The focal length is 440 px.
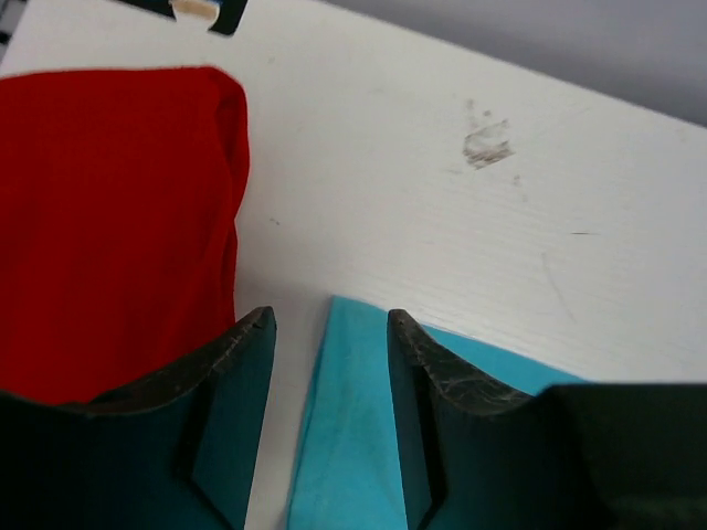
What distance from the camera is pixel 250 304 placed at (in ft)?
0.732

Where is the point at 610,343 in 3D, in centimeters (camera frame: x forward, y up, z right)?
(22.6, -3.9, 13.9)

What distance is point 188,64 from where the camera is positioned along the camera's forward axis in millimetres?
236

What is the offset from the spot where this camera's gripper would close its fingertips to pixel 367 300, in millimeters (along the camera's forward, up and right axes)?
(75, 0, 17)

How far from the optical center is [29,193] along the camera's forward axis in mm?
177

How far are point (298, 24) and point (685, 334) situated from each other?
0.882ft

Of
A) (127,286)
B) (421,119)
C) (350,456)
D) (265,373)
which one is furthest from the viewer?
(421,119)

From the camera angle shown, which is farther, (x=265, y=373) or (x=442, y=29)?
(x=442, y=29)

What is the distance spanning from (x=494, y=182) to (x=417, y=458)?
18.1cm

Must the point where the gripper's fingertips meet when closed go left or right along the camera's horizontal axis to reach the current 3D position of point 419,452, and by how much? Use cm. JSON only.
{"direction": "right", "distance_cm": 2.0}

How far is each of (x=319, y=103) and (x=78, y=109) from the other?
4.54 inches

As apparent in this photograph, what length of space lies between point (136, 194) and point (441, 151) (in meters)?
0.153

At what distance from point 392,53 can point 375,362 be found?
169 millimetres

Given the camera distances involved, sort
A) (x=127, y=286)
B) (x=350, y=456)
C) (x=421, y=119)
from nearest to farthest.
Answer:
(x=127, y=286) < (x=350, y=456) < (x=421, y=119)

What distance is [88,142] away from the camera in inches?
6.91

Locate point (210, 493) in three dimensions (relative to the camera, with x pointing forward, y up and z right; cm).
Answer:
(8.4, -4.4, -2.6)

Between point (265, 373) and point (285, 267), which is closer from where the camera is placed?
point (265, 373)

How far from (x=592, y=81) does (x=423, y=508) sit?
0.256 metres

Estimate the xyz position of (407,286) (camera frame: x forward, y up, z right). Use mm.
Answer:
(226, -9, 32)

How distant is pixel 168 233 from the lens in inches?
7.08

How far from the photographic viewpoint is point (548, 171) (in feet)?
0.771

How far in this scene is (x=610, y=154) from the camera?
0.237m

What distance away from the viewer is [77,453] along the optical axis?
0.160 ft

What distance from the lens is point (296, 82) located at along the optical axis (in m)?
0.237

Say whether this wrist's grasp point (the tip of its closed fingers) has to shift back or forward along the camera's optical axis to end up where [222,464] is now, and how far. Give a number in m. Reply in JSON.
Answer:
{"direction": "back", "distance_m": 0.058}

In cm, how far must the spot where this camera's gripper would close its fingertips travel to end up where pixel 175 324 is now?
7.1
